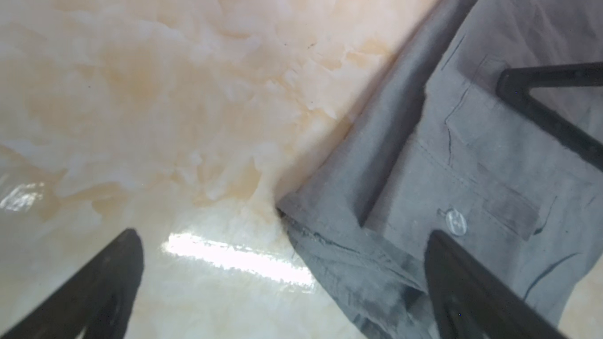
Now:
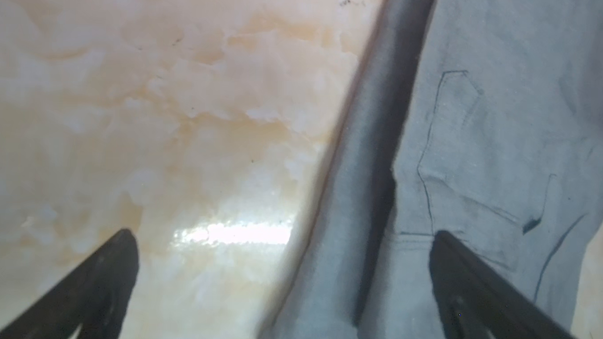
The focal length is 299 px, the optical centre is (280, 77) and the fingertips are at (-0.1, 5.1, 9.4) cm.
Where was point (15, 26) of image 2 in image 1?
[207, 4]
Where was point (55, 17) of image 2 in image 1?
[234, 4]
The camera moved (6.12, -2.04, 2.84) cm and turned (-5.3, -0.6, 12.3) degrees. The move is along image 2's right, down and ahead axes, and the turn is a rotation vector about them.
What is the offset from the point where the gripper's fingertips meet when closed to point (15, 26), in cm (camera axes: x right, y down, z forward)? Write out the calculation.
Same point in image 1: (207, 4)
Lens distortion: small
Without the rotation = (207, 4) rotated by (5.3, 0.6, -12.3) degrees = (191, -8)
Parallax in x = 191 - 15 = 176 px
Pixels from centre = 191 - 280 = -89 px
Depth = (focal length * move right - pixels from centre * move ahead) / parallax = (299 * 6.12 - (-89) * 2.84) / 176 = (1829.88 - (-252.76)) / 176 = 2082.64 / 176 = 11.8 cm
Right of the camera = (x - centre x) * depth / focal length = (15 - 280) * 11.8 / 299 = -10.5 cm
Down from the camera = (y - centre y) * depth / focal length = (26 - 77) * 11.8 / 299 = -2.0 cm
From the fingertips = (right, down, depth) - fingertips = (-10.5, -2.0, 11.8) - (-0.1, 5.1, 9.4) = (-10.4, -7.1, 2.4) cm
Would the fingertips close on that exact spot? no
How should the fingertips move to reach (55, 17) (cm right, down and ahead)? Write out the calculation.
Same point in image 1: (234, 4)
Lens distortion: small
Without the rotation = (234, 4) rotated by (5.3, 0.6, -12.3) degrees = (218, -14)
Parallax in x = 218 - 55 = 163 px
Pixels from centre = 218 - 280 = -62 px
Depth = (focal length * move right - pixels from centre * move ahead) / parallax = (299 * 6.12 - (-62) * 2.84) / 163 = (1829.88 - (-176.08)) / 163 = 2005.96 / 163 = 12.3 cm
Right of the camera: about -9.2 cm
Down from the camera: about -2.3 cm
From the fingertips = (right, down, depth) - fingertips = (-9.2, -2.3, 12.3) - (-0.1, 5.1, 9.4) = (-9.1, -7.4, 2.9) cm
Would the fingertips close on that exact spot? no
